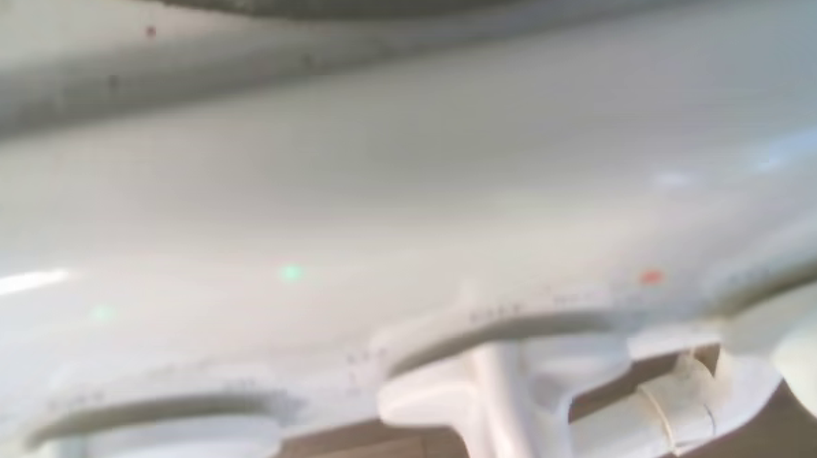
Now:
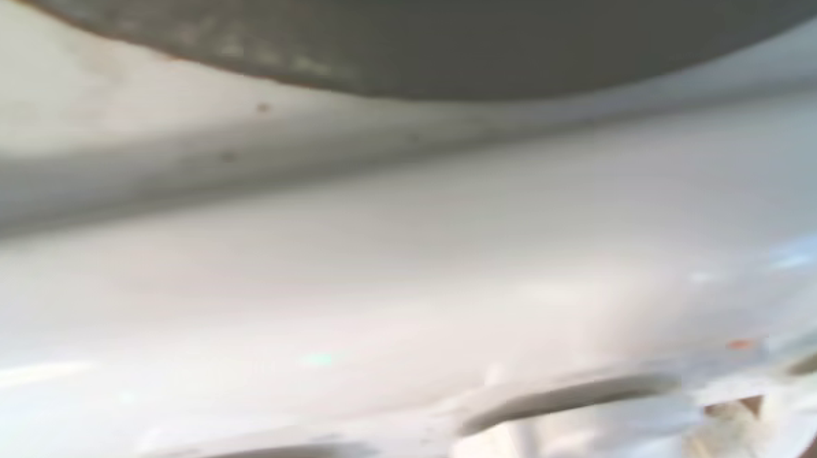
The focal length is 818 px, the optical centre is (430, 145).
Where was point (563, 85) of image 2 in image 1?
[458, 0]
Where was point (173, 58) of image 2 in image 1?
out of view
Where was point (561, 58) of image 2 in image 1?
out of view
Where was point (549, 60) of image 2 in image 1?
out of view
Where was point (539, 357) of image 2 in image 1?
[445, 280]
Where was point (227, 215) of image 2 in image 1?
[109, 134]
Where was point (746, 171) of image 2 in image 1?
[642, 80]
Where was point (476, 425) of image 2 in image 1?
[404, 368]
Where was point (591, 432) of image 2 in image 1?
[514, 367]
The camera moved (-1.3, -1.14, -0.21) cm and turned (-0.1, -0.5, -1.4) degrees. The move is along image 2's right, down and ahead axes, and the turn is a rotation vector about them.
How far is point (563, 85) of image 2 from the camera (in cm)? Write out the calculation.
Same point in image 1: (458, 0)
Lens distortion: small
With the camera's turn undone = (458, 0) rotated by (0.1, 0.5, 1.4) degrees = (469, -1)
Shift in x = 469 − 563 = -94 px
Pixels from centre = 469 − 430 = 39 px
Depth = (focal length × move right − pixels from centre × move ahead) / shift = (818 × (-1.3) − 39 × (-0.21)) / (-94) = (-1063.4 − (-8.19)) / (-94) = -1055.21 / (-94) = 11.2 cm
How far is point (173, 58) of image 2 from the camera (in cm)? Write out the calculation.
Same point in image 1: out of view, so can't triangulate
Depth by eye ≈ 11.4 cm
